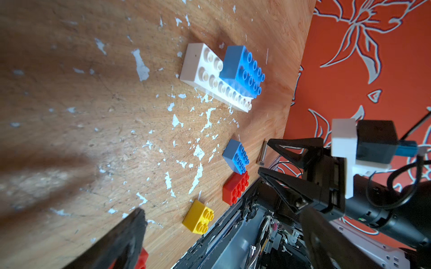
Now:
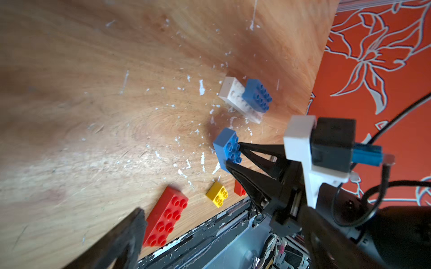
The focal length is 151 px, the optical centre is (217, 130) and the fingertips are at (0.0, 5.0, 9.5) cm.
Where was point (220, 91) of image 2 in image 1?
[181, 71]
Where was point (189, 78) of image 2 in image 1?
[103, 47]
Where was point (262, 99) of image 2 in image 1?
[252, 78]
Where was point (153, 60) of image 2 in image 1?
out of view
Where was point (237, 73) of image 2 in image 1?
[208, 38]
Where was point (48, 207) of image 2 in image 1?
out of view
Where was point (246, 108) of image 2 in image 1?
[228, 94]
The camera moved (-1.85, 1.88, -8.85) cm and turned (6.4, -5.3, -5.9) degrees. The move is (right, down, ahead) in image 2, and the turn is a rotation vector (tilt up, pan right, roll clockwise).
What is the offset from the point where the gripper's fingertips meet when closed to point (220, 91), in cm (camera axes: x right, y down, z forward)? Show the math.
Match in image 1: (181, 71)
Lens distortion: small
Without the rotation = (181, 71) rotated by (-6.4, 5.3, 5.9) degrees = (202, 88)
Shift in x = 202 - 220 = -18 px
Pixels from centre = 202 - 217 = -15 px
Depth = (focal length * move right - pixels from centre * move ahead) / shift = (151 * (-1.85) - (-15) * (-8.85)) / (-18) = (-279.35 - 132.75) / (-18) = -412.1 / (-18) = 22.9 cm
Right of the camera: about 0.4 cm
Down from the camera: about -5.5 cm
Offset = (right, down, depth) - fingertips = (0.4, -5.5, 22.9) - (0.0, 5.0, 9.5) = (0.4, -10.5, 13.4) cm
Between the fingers? no
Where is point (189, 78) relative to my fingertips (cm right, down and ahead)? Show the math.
Match in image 1: (103, 47)
Lens distortion: small
Without the rotation = (103, 47) rotated by (-6.4, 5.3, 5.9) degrees = (136, 63)
Shift in x = 136 - 189 = -53 px
Pixels from centre = 136 - 217 = -81 px
Depth = (focal length * move right - pixels from centre * move ahead) / shift = (151 * (-1.85) - (-81) * (-8.85)) / (-53) = (-279.35 - 716.85) / (-53) = -996.2 / (-53) = 18.8 cm
Right of the camera: about -3.5 cm
Down from the camera: about -6.0 cm
Offset = (right, down, depth) - fingertips = (-3.5, -6.0, 18.8) - (0.0, 5.0, 9.5) = (-3.5, -11.0, 9.3) cm
Between the fingers? no
